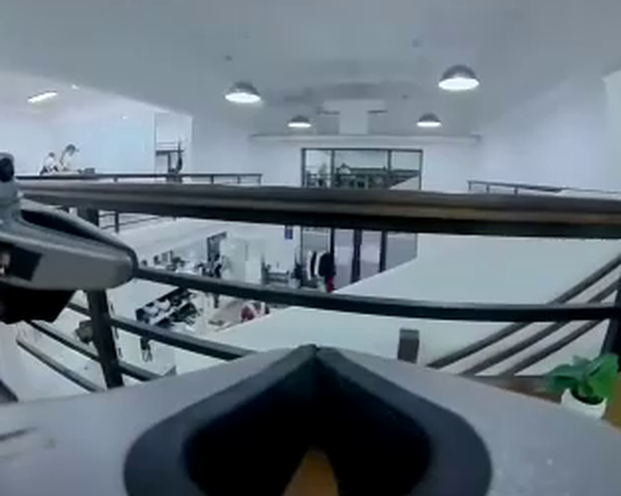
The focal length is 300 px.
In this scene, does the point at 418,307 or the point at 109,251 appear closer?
the point at 109,251

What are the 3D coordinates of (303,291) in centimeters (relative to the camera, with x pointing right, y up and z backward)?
(-1.4, -9.1, -62.6)

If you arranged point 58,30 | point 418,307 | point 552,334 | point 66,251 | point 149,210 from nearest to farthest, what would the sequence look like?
point 66,251 → point 418,307 → point 149,210 → point 552,334 → point 58,30

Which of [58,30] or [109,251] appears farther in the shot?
[58,30]

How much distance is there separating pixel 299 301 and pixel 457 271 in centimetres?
166.7

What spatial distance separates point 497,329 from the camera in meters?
1.919

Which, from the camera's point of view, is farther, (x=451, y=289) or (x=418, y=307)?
(x=451, y=289)

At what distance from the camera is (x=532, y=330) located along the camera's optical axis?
1853mm

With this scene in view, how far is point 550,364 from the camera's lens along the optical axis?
1742mm

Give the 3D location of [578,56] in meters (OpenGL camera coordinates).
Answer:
(2.669, 1.783, -1.934)

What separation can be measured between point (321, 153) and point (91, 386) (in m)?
5.663

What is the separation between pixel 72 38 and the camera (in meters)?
2.429

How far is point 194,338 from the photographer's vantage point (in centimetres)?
75.5

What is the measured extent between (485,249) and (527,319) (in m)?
1.546

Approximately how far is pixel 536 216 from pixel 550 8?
136.20 inches

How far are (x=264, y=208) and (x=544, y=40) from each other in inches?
151.02

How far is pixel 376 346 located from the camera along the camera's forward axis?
6.916 ft

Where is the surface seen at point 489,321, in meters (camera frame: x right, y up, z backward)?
(0.343, -0.150, -0.529)

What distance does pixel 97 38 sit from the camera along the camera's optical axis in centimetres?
259.4

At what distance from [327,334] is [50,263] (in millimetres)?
2147

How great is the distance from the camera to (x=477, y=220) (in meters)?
0.479

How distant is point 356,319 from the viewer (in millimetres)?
2160

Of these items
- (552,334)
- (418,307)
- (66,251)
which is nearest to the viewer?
(66,251)
